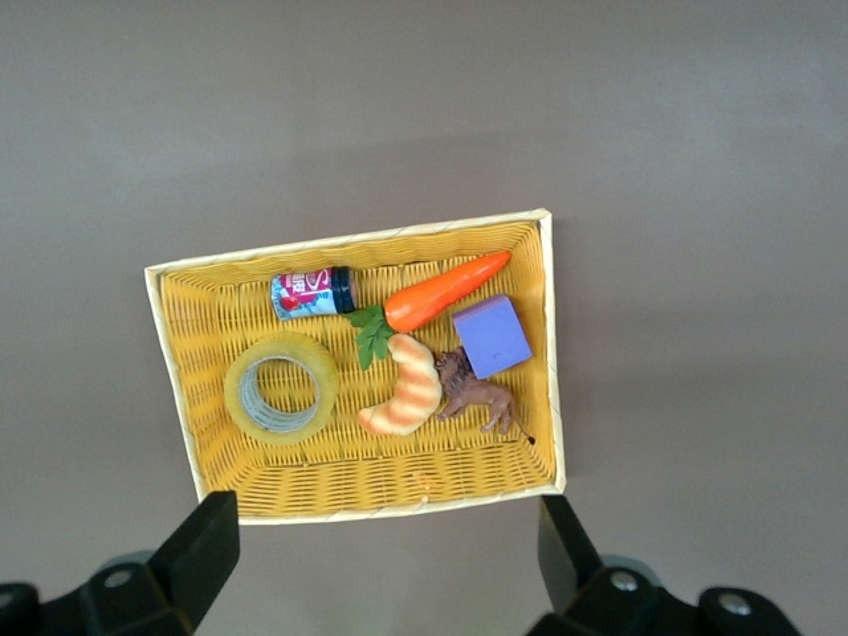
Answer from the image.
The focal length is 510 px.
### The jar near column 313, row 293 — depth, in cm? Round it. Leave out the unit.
50

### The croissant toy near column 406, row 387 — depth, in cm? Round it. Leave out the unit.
54

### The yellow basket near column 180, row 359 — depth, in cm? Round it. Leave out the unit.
52

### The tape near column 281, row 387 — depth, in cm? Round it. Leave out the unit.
58

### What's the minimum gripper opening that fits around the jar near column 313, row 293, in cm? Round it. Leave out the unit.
4

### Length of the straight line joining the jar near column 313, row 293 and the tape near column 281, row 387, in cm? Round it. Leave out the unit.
13

